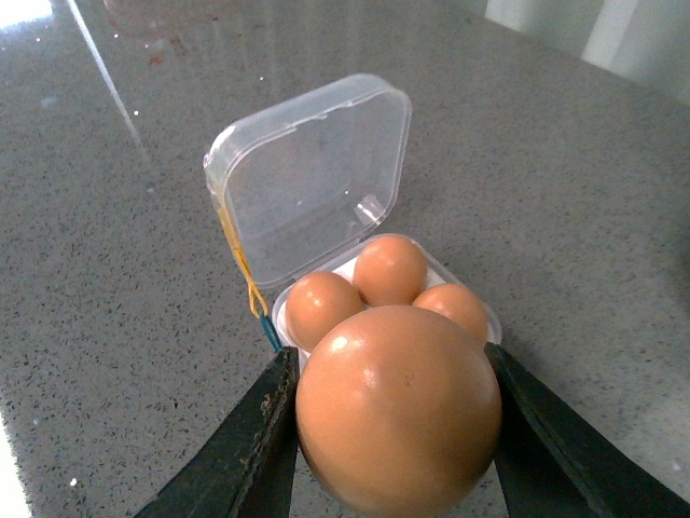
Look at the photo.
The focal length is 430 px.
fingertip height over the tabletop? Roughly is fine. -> ~14 centimeters
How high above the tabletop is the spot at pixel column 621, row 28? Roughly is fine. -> ~4 centimeters
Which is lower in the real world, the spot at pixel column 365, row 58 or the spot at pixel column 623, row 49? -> the spot at pixel column 365, row 58
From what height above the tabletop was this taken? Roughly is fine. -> ~23 centimeters
